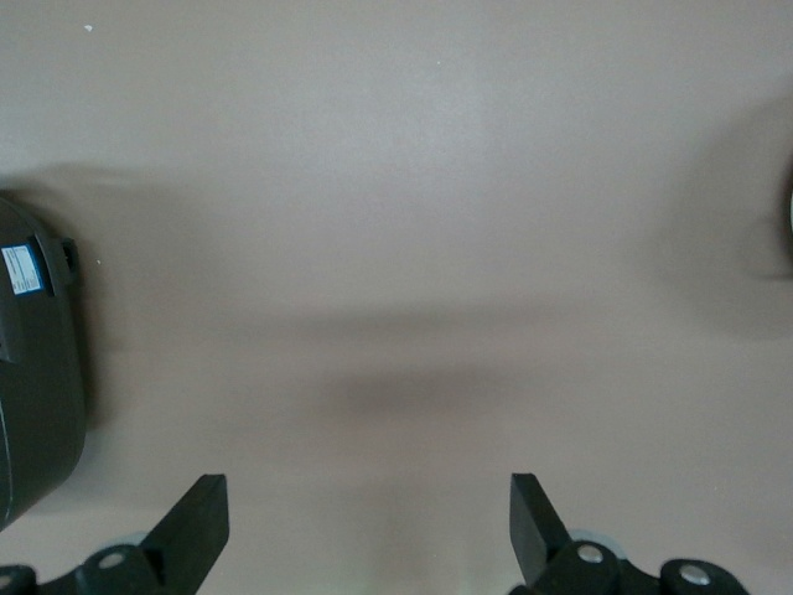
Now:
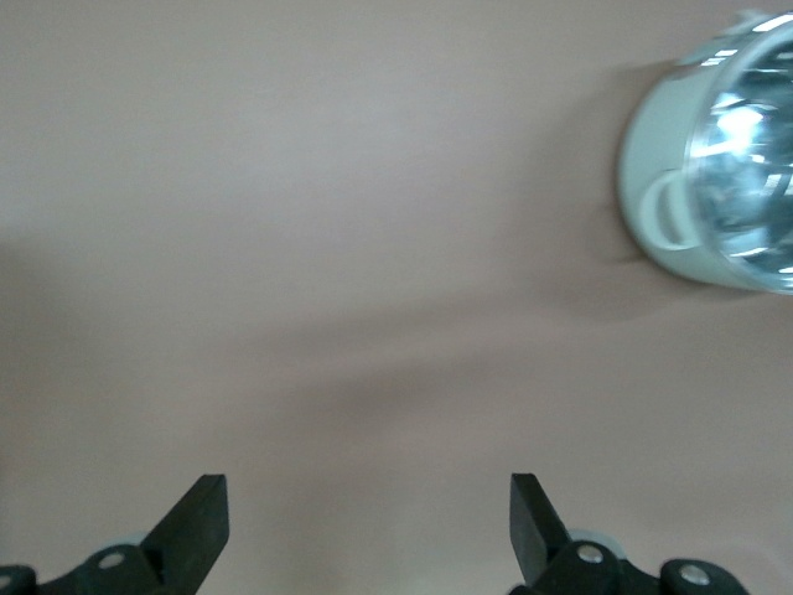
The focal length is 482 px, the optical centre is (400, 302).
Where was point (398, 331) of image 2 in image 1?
[530, 319]
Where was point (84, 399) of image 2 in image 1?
[214, 344]
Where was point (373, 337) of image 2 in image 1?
[504, 322]
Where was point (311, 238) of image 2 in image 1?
[460, 214]
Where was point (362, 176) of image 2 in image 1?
[522, 158]
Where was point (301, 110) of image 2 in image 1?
[472, 85]
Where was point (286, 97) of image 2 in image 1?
[460, 69]
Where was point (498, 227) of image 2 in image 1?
[651, 227]
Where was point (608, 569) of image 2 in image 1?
on the gripper
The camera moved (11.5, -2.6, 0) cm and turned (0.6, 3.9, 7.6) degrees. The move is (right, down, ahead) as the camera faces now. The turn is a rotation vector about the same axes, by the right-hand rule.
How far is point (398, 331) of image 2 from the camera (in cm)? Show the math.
Match in image 1: (530, 319)
Lens distortion: small
Without the rotation = (530, 319) rotated by (-0.6, -3.9, -7.6) degrees = (497, 309)
Parallax in x = 497 − 398 = 99 px
Pixels from centre = 497 − 400 = 97 px
Depth = (focal length × move right − pixels from centre × move ahead) / parallax = (482 × 11.5 − 97 × 0) / 99 = (5543 − 0) / 99 = 5543 / 99 = 56.0 cm
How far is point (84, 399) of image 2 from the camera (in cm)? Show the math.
Match in image 1: (214, 344)
Lens distortion: small
Without the rotation = (214, 344) rotated by (-0.6, -3.9, -7.6) degrees = (183, 378)
Parallax in x = 183 − 84 = 99 px
Pixels from centre = 183 − 400 = -217 px
Depth = (focal length × move right − pixels from centre × move ahead) / parallax = (482 × 11.5 − (-217) × 0) / 99 = (5543 − 0) / 99 = 5543 / 99 = 56.0 cm
